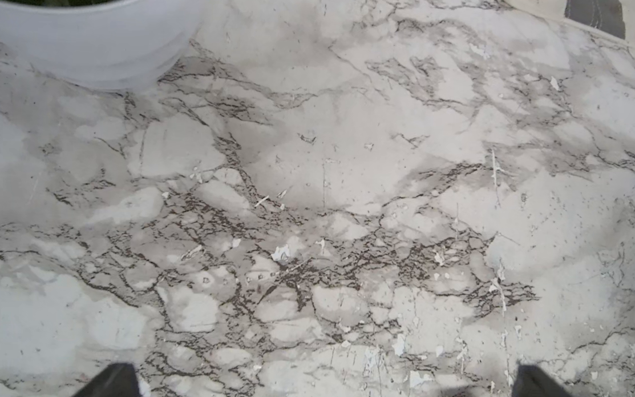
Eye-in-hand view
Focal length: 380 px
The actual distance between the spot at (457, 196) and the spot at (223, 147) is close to 19 cm.
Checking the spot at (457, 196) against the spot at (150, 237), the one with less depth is the spot at (150, 237).
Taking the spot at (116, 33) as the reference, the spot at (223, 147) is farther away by 11 cm.
